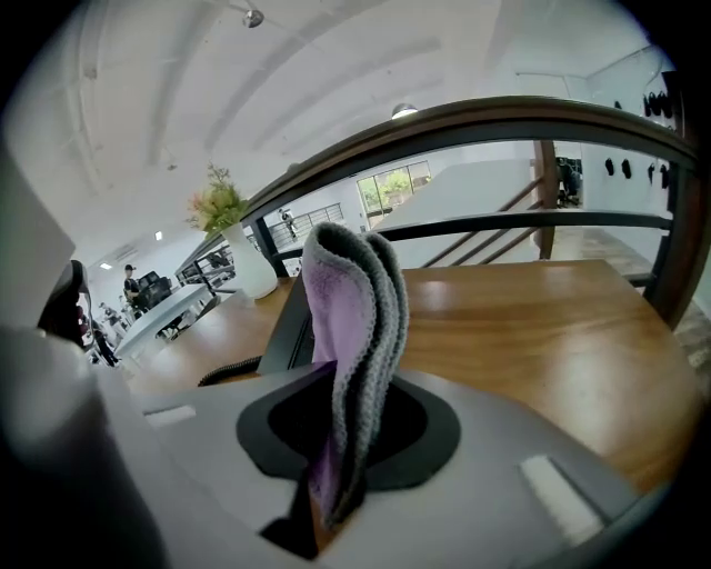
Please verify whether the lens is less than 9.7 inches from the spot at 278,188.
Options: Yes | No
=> No
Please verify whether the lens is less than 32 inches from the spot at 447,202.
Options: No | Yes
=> No
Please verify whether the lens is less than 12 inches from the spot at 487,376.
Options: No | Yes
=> Yes
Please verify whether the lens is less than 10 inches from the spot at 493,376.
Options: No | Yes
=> Yes
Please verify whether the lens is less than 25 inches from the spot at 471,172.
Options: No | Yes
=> No
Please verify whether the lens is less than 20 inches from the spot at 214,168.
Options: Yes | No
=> Yes
